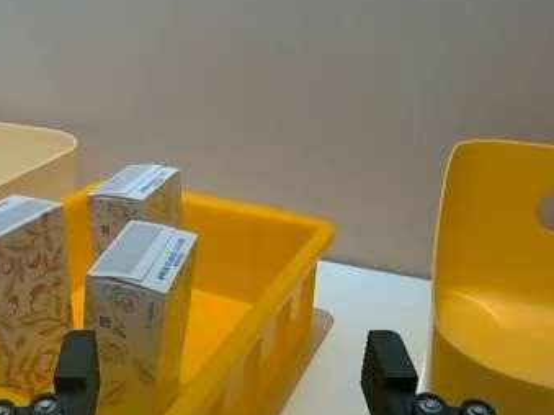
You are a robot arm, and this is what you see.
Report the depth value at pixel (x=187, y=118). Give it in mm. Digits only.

528

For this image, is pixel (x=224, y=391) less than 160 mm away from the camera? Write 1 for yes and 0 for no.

0

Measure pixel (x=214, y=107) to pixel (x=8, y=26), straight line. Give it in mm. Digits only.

204

